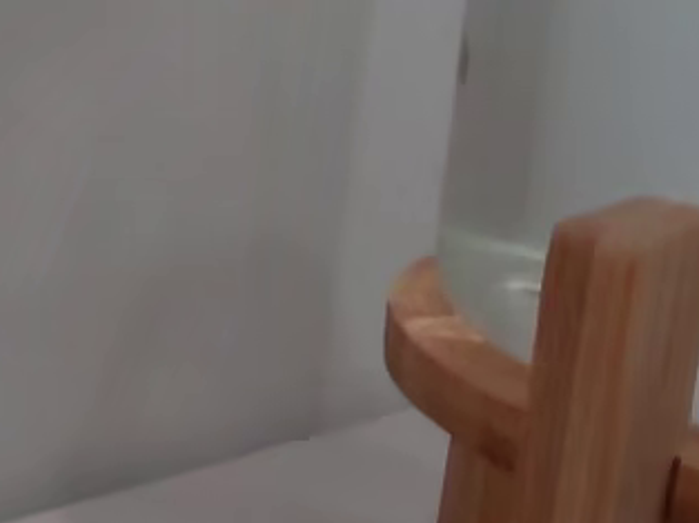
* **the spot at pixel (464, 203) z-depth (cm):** 28.2
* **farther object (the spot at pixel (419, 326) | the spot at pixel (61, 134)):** spot at pixel (61, 134)
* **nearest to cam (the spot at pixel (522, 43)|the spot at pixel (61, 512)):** spot at pixel (522, 43)
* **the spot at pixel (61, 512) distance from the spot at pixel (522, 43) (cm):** 21.6
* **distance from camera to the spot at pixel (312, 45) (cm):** 43.8
